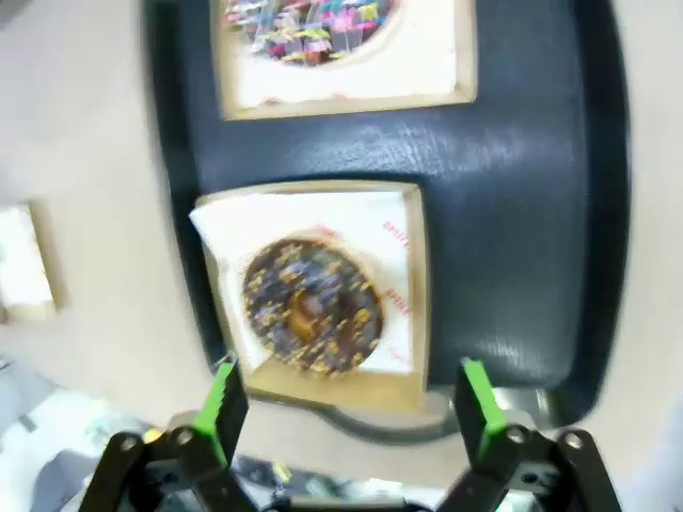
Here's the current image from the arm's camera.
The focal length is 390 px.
The sprinkled chocolate donut at (312, 304) is roughly 9.1 centimeters across.
Looking through the camera, the black tray at (520, 171) is about 19.7 centimeters away.
